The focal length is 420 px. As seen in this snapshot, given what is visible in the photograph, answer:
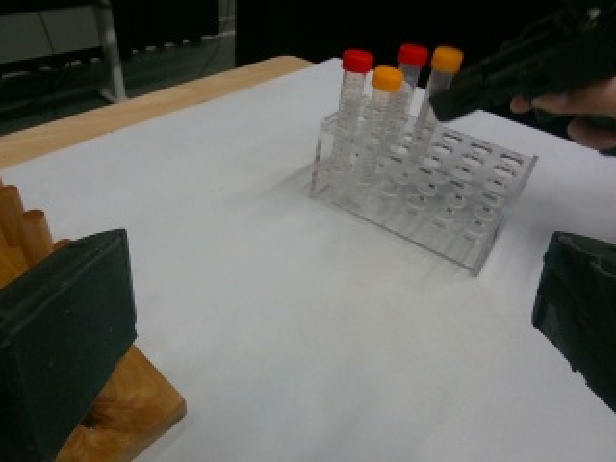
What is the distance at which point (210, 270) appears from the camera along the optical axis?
29.4 centimetres

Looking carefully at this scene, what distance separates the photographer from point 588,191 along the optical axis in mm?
442

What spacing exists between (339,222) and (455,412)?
17.1 centimetres

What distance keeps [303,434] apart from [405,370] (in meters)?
0.074

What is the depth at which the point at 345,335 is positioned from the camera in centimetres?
26.7

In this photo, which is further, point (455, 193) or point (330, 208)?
point (330, 208)

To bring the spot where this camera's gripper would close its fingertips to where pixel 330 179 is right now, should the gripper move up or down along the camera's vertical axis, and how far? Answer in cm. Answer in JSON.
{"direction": "up", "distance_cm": 5.1}

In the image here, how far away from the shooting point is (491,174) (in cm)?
30.8

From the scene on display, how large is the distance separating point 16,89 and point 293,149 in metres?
1.915

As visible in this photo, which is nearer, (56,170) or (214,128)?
(56,170)

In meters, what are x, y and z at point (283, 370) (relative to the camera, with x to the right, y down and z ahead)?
(-0.014, 0.081, 0.242)

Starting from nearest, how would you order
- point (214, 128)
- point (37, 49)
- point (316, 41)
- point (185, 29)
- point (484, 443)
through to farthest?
point (484, 443) → point (214, 128) → point (316, 41) → point (37, 49) → point (185, 29)

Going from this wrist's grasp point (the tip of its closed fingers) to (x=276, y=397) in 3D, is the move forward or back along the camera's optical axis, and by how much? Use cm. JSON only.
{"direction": "forward", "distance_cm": 11.5}

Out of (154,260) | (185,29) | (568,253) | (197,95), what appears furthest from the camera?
(185,29)

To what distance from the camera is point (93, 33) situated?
1599mm

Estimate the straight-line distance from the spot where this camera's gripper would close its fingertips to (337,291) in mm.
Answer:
185

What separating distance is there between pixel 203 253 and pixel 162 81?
198.2 cm

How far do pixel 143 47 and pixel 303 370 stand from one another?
2.448 meters

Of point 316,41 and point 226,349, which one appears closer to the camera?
point 226,349

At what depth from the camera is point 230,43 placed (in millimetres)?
2591

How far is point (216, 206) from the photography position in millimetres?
351

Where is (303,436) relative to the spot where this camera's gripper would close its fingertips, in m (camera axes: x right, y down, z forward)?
(-0.008, 0.098, 0.101)

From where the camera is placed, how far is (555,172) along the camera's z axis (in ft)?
1.532

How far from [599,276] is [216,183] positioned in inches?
13.17

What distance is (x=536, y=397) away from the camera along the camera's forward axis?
0.817 feet

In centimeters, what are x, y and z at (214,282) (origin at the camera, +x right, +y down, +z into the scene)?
(-6.5, 3.5, 28.7)

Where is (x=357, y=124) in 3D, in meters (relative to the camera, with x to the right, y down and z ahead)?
(0.038, -0.085, 0.333)
